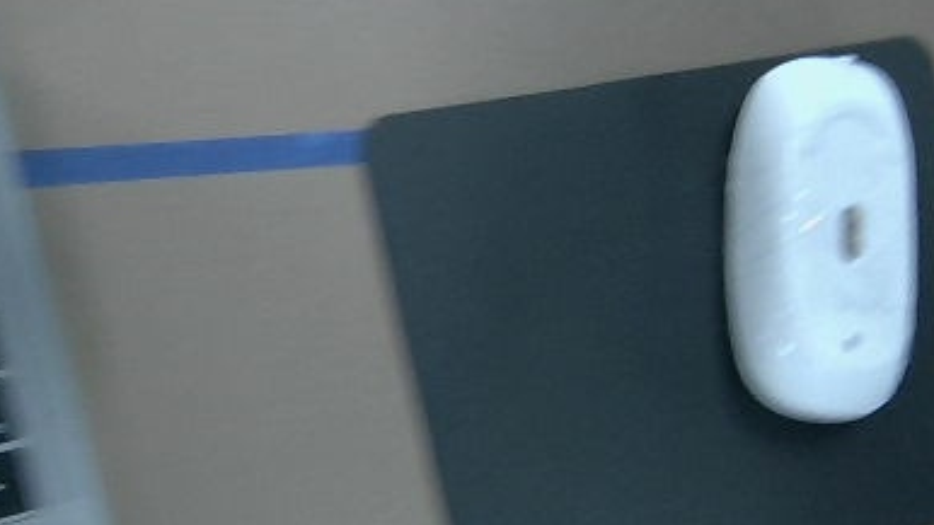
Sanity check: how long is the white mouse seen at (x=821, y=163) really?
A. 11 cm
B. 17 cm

A.

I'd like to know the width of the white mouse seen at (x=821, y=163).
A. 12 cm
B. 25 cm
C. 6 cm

C.

